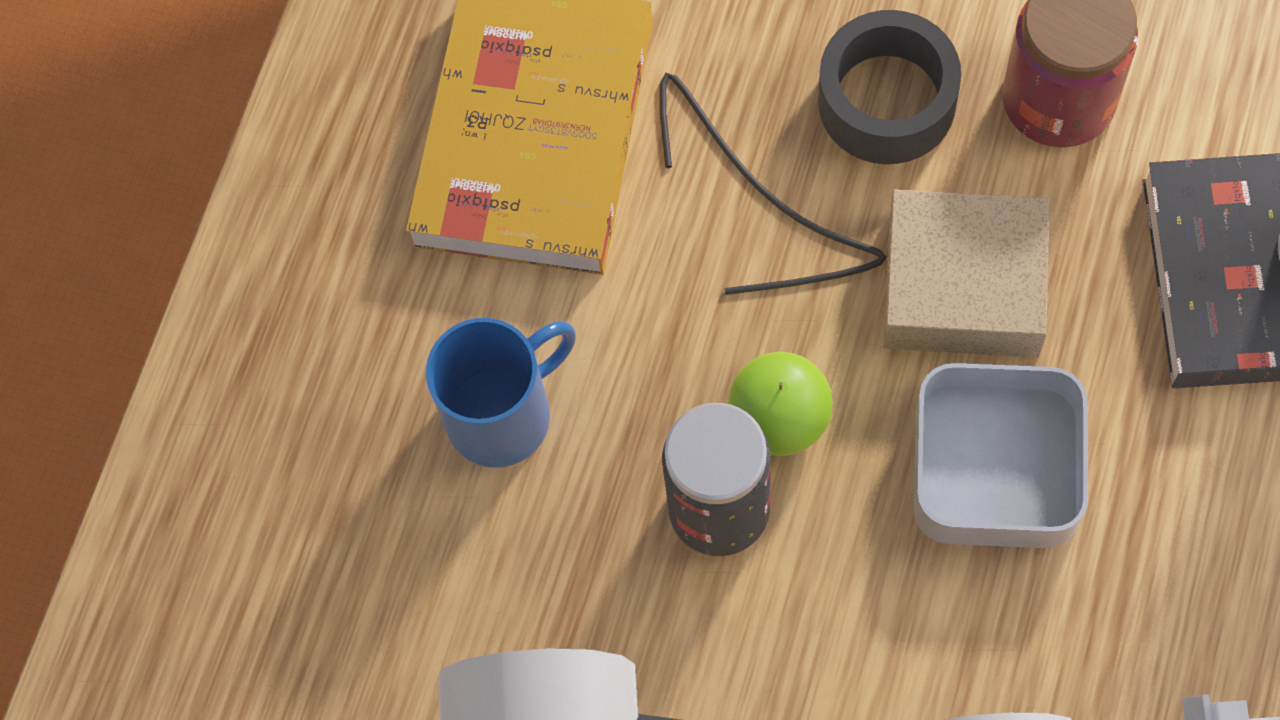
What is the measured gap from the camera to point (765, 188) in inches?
66.89

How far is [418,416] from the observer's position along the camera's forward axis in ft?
5.44

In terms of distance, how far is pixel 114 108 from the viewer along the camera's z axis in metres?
2.76

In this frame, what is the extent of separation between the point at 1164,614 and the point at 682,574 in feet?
1.09

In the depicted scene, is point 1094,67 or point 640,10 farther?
point 640,10

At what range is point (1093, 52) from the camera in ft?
5.22

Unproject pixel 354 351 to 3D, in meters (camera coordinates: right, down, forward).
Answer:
(-0.207, -0.006, 1.677)

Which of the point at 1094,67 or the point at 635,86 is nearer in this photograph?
the point at 1094,67

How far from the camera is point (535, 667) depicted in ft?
3.74

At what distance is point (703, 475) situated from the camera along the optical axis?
4.877 ft

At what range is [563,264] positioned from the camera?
168.7 cm

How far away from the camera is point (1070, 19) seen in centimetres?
160.1

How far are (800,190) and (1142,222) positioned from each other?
249 mm

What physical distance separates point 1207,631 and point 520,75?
633mm

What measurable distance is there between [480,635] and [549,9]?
0.47 m

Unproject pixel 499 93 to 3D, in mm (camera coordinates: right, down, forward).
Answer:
(-104, -197, 1705)

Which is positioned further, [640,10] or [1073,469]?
[640,10]

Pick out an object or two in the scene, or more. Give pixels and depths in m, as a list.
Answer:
- mug (491,385): 1.658 m
- box (967,273): 1.622 m
